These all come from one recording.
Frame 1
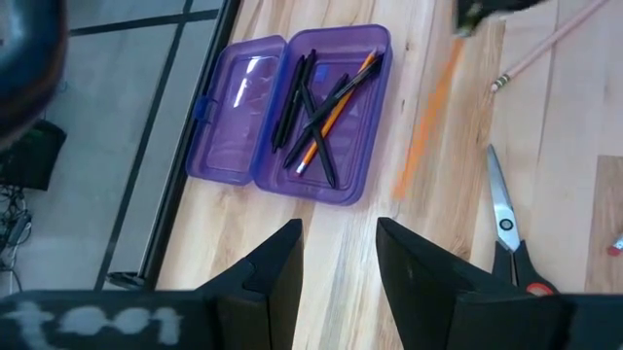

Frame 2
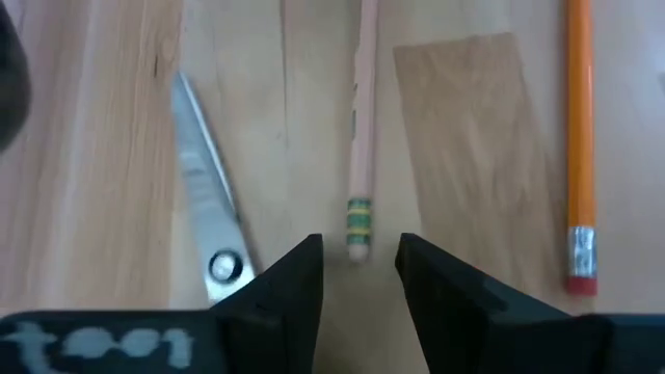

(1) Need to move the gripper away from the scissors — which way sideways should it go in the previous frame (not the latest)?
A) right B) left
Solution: B
